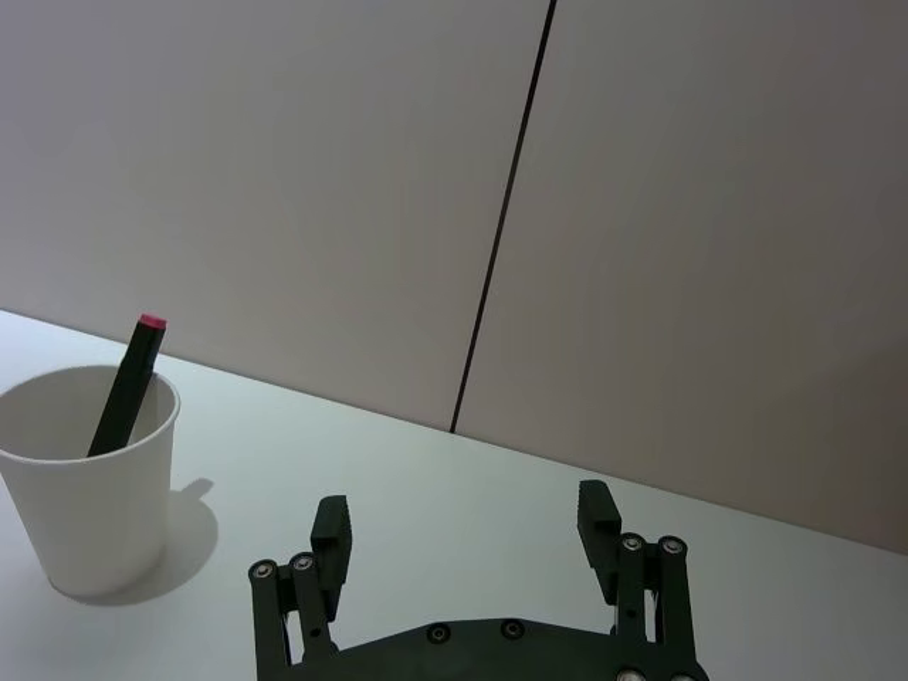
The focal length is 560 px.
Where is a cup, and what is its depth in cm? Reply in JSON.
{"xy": [85, 481], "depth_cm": 27.4}
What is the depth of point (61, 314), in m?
0.556
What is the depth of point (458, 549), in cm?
41.6
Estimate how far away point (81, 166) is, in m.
0.475
